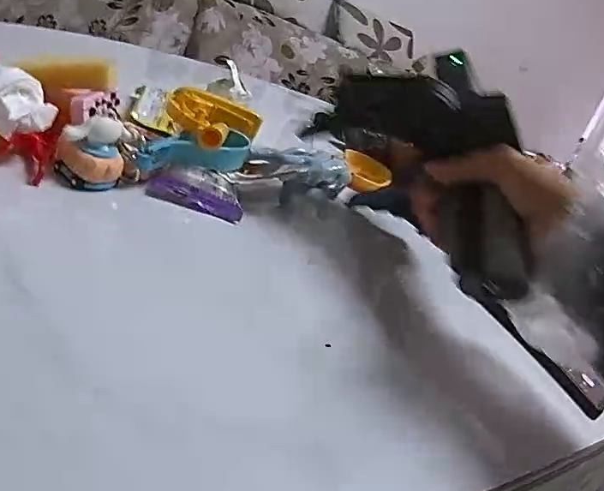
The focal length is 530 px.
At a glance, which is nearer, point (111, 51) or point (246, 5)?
point (111, 51)

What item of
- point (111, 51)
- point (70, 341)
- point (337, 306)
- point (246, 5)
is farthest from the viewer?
point (246, 5)

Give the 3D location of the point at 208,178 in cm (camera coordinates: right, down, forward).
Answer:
(-6.1, -4.6, 35.1)

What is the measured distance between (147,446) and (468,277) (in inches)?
8.44

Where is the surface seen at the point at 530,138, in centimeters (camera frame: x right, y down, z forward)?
(157.7, -80.3, 339.8)

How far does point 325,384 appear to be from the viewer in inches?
9.81

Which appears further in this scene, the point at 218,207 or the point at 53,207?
the point at 218,207

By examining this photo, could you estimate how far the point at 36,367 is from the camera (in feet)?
0.579

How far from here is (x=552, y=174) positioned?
11.49 inches

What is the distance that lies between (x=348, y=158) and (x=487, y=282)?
32.8 centimetres

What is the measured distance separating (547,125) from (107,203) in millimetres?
3715

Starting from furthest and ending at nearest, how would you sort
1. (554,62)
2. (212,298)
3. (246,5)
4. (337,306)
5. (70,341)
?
(554,62)
(246,5)
(337,306)
(212,298)
(70,341)

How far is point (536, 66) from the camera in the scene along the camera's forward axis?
9.965 ft

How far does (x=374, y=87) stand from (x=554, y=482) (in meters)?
0.289

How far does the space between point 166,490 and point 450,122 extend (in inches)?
10.90

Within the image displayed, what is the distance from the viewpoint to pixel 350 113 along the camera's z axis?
0.377 metres

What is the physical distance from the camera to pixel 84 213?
0.936 ft

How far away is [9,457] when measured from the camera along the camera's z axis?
139 millimetres

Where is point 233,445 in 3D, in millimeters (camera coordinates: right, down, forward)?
(-25, 75, 189)

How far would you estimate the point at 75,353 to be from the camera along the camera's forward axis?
0.192 m

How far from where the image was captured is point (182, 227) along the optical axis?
31.9 cm

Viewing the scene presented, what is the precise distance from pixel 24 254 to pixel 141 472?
0.428 feet

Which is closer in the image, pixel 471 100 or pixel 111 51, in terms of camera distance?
pixel 471 100
